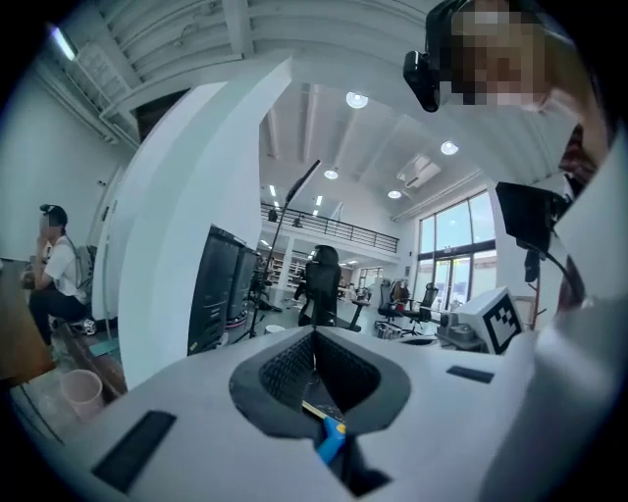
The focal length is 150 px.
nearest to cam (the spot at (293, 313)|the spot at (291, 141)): the spot at (293, 313)
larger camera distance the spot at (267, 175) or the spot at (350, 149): the spot at (267, 175)
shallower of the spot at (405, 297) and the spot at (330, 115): the spot at (330, 115)
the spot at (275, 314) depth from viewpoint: 271 cm
